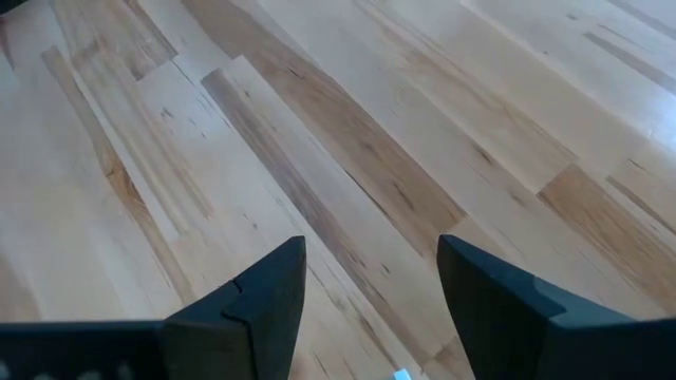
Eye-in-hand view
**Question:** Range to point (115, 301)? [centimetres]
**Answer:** 23.0 centimetres

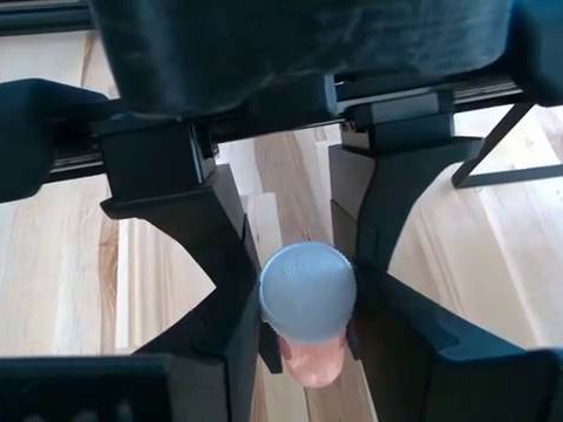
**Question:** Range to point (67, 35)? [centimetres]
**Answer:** 39.5 centimetres

